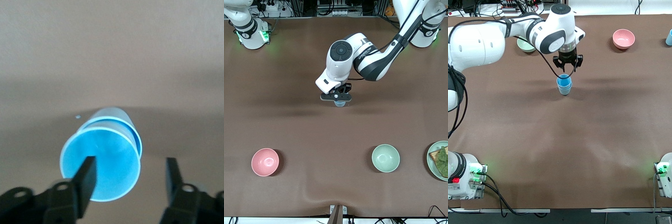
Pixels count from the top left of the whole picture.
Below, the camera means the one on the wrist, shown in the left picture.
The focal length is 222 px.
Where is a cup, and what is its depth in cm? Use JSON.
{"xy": [102, 164], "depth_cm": 27.1}
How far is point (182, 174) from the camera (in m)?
0.351
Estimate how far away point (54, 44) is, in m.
0.296
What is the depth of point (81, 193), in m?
0.124
